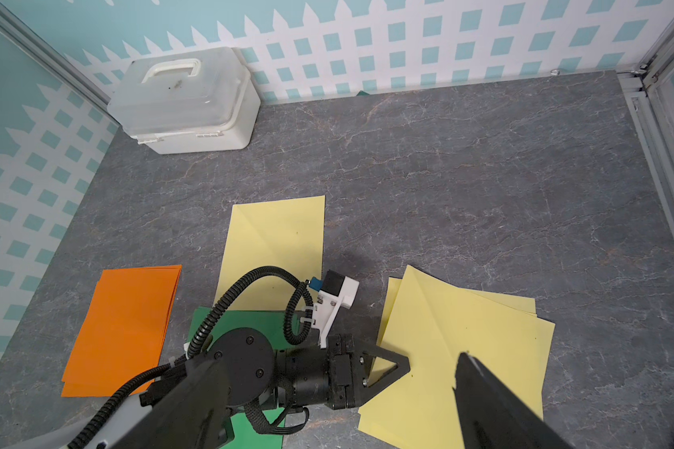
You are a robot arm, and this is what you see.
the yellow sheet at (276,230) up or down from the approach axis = down
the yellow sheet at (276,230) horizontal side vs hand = left
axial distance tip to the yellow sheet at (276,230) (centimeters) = 37.6
